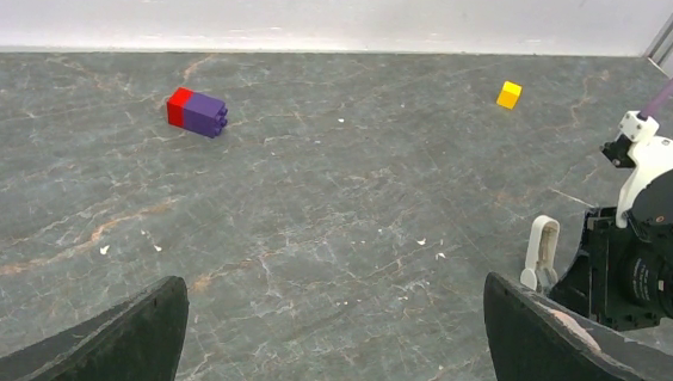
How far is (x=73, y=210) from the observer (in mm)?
498

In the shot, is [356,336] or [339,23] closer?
[356,336]

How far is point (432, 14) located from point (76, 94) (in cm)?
51.2

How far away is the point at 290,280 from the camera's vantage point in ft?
1.599

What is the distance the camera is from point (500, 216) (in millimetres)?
595

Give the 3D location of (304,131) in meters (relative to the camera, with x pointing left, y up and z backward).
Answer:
(0.038, 0.070, -0.635)

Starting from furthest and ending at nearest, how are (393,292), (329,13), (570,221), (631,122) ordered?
(329,13) → (570,221) → (393,292) → (631,122)

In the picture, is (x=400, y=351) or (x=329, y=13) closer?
(x=400, y=351)

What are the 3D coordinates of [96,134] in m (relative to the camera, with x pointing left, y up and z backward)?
(0.264, 0.061, -0.572)

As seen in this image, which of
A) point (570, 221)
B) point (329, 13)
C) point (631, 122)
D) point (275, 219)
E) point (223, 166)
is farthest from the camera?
point (329, 13)

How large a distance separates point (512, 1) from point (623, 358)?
2.740 ft

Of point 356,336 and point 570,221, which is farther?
point 570,221

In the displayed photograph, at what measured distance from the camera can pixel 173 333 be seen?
0.438ft

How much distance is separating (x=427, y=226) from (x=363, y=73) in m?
0.278

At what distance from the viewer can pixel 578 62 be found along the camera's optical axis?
0.880 m

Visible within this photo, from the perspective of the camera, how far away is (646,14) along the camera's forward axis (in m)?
0.905

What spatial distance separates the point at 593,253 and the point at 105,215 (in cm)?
44.2

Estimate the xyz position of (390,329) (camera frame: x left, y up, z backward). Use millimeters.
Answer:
(-50, -128, -469)

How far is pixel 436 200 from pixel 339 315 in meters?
0.198

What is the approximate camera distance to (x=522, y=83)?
0.803 meters

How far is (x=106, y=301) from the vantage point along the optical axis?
1.444 ft

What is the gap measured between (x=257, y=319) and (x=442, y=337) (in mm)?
171

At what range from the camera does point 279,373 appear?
0.422 meters
